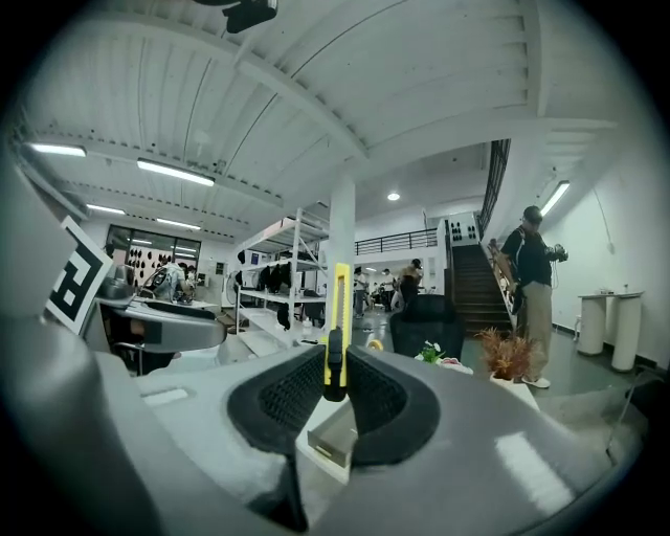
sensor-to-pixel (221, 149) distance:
1.53 meters
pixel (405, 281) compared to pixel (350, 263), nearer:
pixel (350, 263)
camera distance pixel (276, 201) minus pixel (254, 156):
1.04 meters
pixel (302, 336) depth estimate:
1.46 meters
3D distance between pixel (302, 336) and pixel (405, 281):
1.96 meters
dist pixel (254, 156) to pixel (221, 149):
0.48 meters
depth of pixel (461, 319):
0.84 meters
